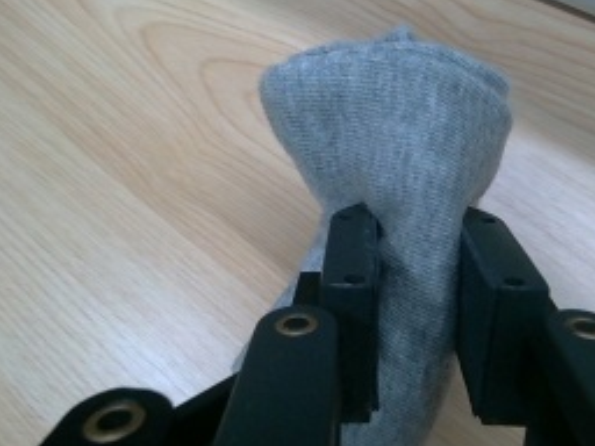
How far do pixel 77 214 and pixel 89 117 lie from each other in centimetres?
3.4

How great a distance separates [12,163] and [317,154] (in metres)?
0.127

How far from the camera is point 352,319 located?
0.074m

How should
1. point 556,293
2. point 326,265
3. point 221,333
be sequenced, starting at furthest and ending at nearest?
point 221,333 → point 556,293 → point 326,265

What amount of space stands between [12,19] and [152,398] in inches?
7.42

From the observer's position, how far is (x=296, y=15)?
170 millimetres

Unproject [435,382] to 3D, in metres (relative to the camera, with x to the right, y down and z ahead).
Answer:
(0.025, 0.029, 0.088)

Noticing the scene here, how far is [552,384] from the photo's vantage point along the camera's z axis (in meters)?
0.062

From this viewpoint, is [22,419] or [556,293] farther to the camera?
[22,419]

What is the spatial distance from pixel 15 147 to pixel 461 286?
156mm

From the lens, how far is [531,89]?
5.47 inches

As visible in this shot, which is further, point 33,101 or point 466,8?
point 33,101

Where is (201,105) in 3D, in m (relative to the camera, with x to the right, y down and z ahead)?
(-0.030, -0.037, 0.167)

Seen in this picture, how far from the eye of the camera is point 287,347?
0.066 metres

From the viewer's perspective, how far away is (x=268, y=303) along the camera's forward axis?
13.8 centimetres

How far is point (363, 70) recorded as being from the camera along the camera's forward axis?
0.277 ft

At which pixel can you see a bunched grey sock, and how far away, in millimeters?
[391, 184], 87 millimeters

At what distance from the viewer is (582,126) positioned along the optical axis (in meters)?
0.131
